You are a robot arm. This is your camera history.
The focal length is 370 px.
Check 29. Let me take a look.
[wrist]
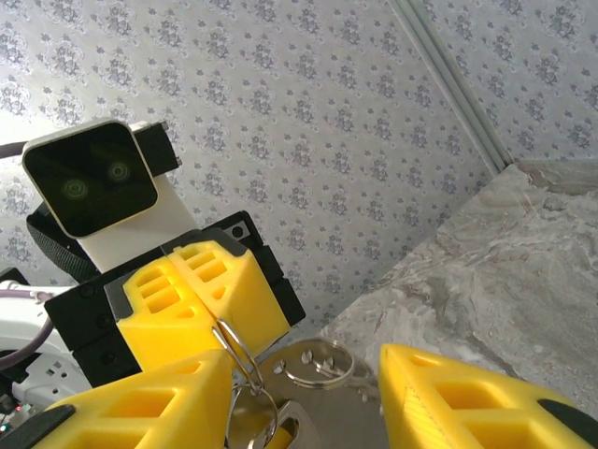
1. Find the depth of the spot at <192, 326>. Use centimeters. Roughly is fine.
Around 10 cm
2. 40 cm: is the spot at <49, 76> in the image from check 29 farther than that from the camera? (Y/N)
Y
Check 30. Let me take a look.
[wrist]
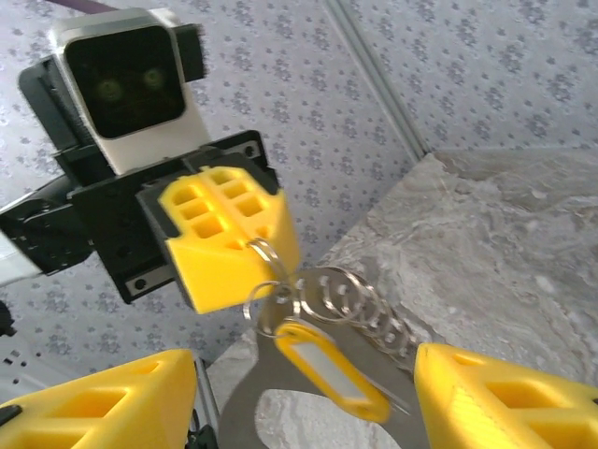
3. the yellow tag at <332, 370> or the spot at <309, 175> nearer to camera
The yellow tag at <332, 370>
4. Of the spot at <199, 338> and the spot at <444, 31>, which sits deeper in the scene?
The spot at <199, 338>
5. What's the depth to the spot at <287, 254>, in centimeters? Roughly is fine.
Around 14 cm
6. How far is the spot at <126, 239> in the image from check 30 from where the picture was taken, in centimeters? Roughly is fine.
Around 17 cm
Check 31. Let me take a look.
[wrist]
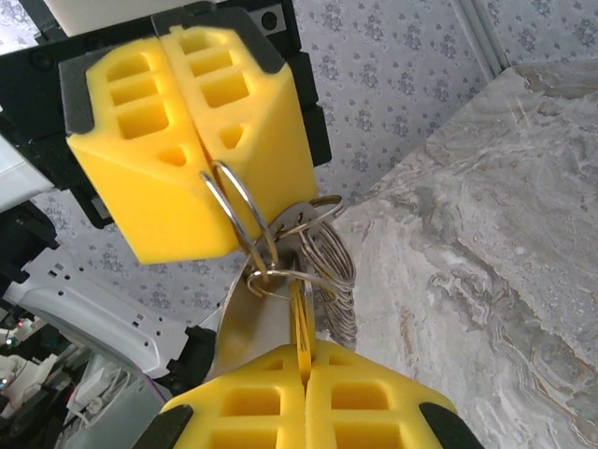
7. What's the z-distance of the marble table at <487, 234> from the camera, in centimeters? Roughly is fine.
Around 47 cm
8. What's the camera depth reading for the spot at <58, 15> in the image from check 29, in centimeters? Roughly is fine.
Around 62 cm
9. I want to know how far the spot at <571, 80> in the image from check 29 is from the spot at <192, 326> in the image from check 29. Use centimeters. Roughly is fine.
Around 71 cm
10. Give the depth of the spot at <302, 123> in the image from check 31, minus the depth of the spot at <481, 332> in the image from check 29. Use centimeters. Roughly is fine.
-39 cm
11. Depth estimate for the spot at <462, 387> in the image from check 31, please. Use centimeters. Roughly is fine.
Around 36 cm
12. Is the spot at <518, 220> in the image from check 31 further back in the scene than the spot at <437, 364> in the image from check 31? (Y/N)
Y
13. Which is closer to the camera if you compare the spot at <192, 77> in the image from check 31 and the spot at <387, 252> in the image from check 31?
The spot at <192, 77> in the image from check 31
